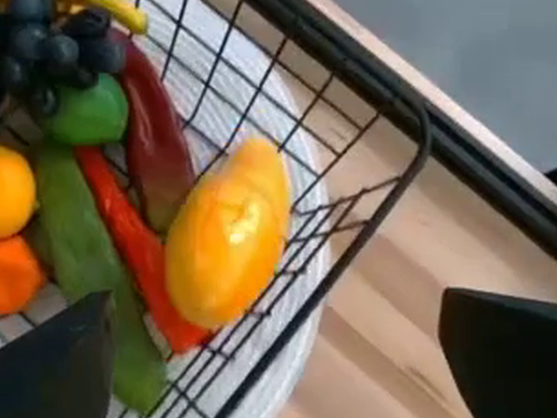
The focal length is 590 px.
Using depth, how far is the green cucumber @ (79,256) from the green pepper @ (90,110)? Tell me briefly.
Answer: Just about 7.8 cm.
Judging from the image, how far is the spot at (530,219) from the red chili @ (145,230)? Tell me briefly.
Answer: 25.8 cm
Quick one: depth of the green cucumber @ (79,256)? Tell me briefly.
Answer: I'd say 30.7 cm.
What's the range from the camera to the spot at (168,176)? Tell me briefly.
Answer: I'd estimate 33.5 cm.
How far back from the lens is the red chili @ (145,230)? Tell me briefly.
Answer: Somewhere near 32.8 cm.
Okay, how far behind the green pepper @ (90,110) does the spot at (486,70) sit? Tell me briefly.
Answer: The spot at (486,70) is 116.8 cm farther back.
